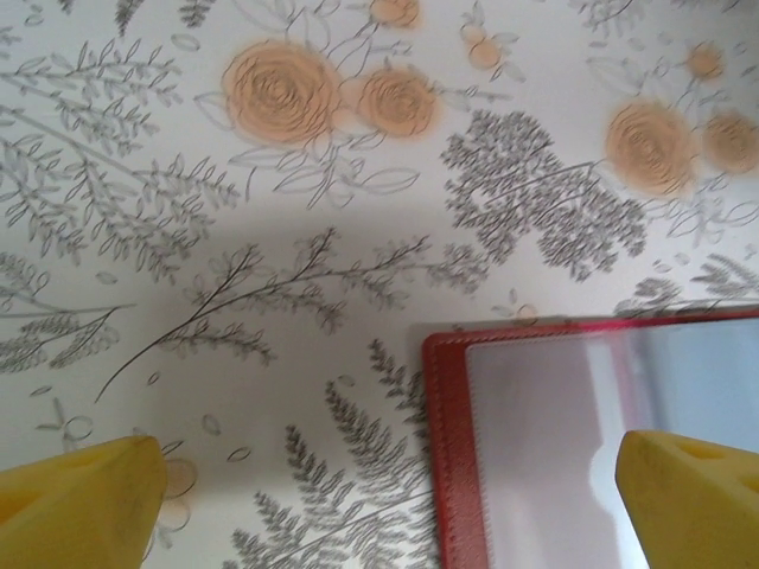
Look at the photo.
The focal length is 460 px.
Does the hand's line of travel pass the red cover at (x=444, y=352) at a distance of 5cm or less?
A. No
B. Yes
B
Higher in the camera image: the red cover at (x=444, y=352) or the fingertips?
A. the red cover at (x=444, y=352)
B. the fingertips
A
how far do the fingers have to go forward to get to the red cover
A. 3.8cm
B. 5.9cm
B
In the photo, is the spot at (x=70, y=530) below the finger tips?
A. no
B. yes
B
